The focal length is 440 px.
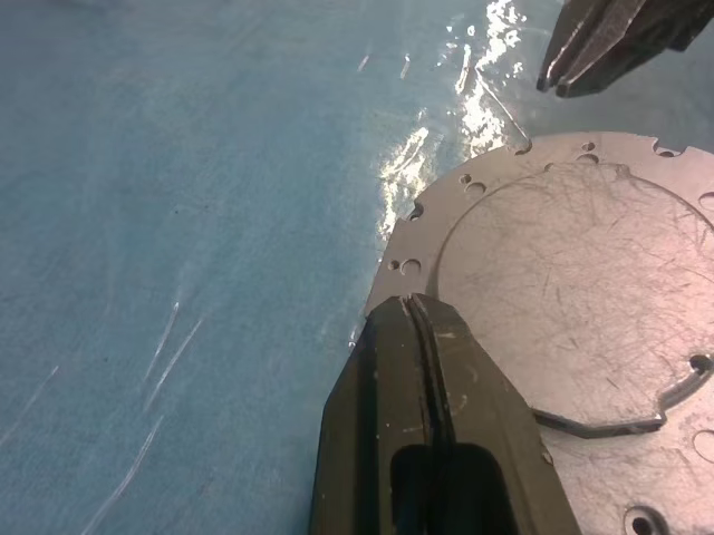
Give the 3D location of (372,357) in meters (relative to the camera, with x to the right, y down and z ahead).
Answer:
(0.002, 0.014, 0.073)

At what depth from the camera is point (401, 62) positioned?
10.22 inches

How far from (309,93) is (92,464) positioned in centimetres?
19.8

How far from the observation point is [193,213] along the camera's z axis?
0.586ft

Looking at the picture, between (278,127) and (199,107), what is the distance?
0.147 feet

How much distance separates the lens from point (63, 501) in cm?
11.3

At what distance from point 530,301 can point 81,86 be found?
25.0cm

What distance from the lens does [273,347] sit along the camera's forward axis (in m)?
0.143

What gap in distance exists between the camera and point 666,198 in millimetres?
116

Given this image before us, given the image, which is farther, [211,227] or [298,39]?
[298,39]

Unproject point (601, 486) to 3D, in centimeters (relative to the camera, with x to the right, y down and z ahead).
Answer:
(4.4, 4.0, 8.0)

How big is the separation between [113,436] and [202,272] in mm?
61

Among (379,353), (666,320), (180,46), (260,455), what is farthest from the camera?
(180,46)

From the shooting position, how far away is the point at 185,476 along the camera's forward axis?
118 mm

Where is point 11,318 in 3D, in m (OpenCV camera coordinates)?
(-0.117, 0.016, 0.143)

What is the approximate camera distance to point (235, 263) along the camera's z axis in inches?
6.48

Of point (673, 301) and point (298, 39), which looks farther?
point (298, 39)

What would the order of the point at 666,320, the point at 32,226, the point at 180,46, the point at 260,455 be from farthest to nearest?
the point at 180,46, the point at 32,226, the point at 260,455, the point at 666,320

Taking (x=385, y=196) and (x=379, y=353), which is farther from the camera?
(x=385, y=196)

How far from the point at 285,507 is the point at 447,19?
0.303 metres

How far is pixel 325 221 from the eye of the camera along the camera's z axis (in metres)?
0.182

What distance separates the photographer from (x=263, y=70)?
24.9cm

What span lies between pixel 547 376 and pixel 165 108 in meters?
0.218
